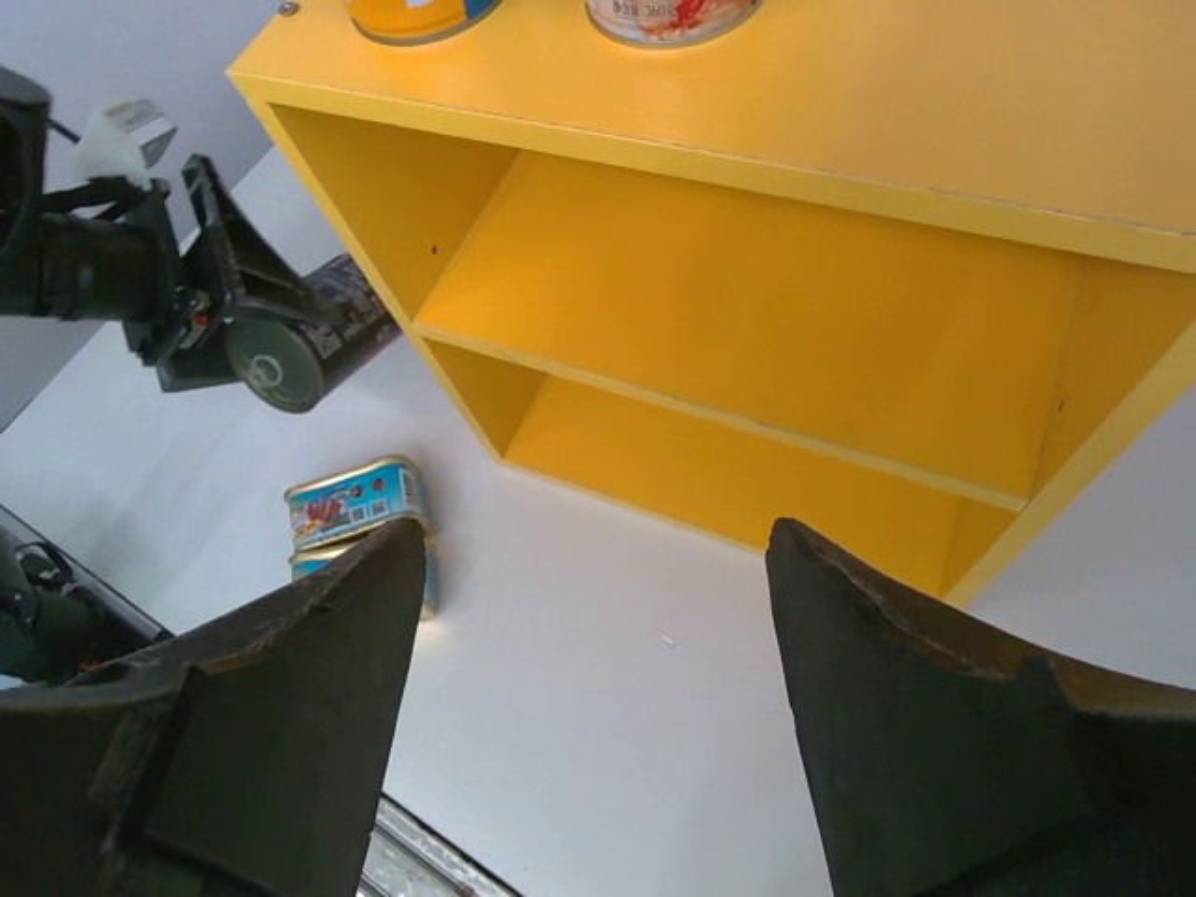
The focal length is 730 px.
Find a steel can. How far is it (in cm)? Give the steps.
Position in the image: (342, 505)
Edges: (291, 513), (424, 491)
Apparent size = sqrt((424 - 291)^2 + (513 - 491)^2) = 135 px
Physical size: about 9.6 cm
Depth = focal length * physical size / apparent size = 730 * 9.6 / 135 = 51.9 cm
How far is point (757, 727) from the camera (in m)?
0.463
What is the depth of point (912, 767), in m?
0.082
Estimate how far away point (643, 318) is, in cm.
38.4
